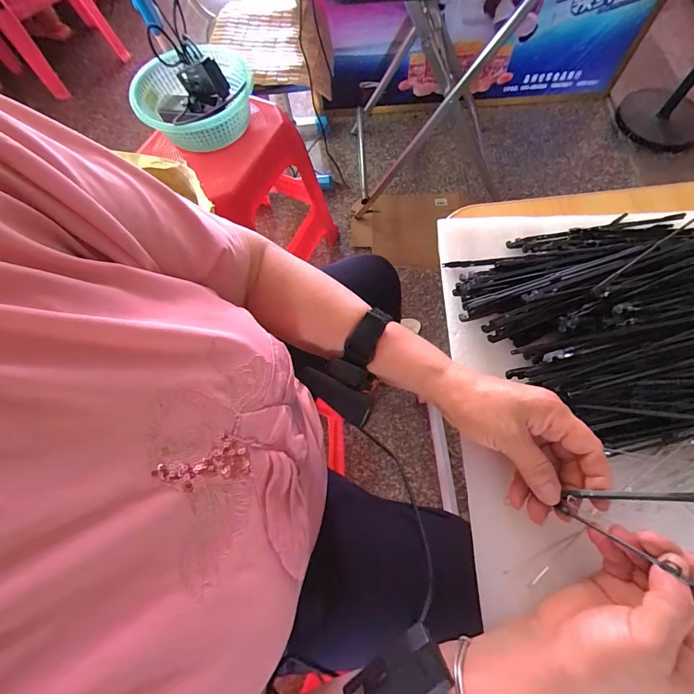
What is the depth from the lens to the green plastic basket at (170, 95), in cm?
76.6
